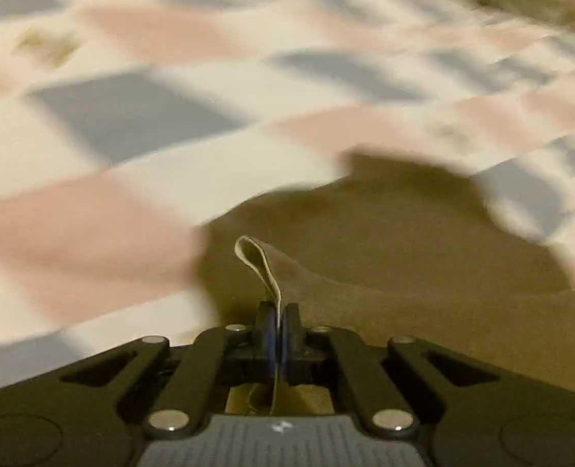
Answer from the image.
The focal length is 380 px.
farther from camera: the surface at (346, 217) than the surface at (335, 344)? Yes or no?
Yes.

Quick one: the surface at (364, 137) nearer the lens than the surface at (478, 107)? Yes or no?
Yes.

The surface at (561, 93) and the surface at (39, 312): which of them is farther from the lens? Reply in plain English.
Of the surface at (561, 93) and the surface at (39, 312), the one farther from the camera is the surface at (561, 93).

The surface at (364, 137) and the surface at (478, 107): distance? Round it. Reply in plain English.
A string stretched from the surface at (364, 137) to the surface at (478, 107) would measure 27 cm.

